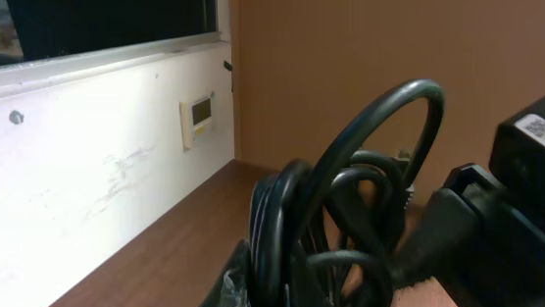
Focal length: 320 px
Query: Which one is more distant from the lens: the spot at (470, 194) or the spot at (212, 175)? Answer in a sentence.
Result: I'd go with the spot at (212, 175).
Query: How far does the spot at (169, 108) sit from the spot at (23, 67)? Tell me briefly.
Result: Close to 29.4 cm.
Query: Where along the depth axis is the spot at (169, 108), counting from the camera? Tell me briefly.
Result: Approximately 72.8 cm.
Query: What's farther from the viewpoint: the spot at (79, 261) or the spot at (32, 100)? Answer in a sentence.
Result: The spot at (79, 261) is further.
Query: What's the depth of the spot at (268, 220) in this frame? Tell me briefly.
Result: Close to 9.3 cm.
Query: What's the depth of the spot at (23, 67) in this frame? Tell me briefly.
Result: Maybe 46.7 cm.
